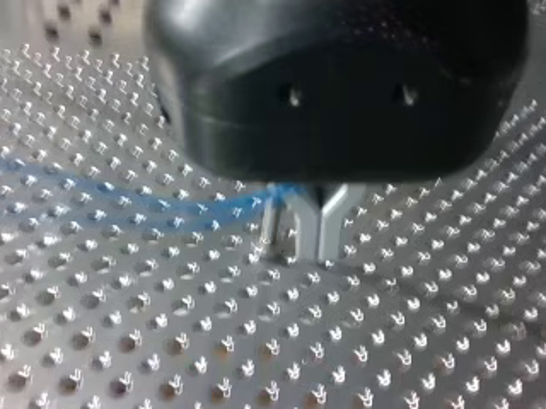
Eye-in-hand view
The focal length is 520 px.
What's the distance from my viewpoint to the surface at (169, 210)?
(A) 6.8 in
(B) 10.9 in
B
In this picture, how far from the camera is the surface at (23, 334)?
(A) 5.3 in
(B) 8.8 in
B
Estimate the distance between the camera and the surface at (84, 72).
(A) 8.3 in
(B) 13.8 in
B
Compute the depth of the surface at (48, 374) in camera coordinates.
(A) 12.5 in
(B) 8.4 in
B
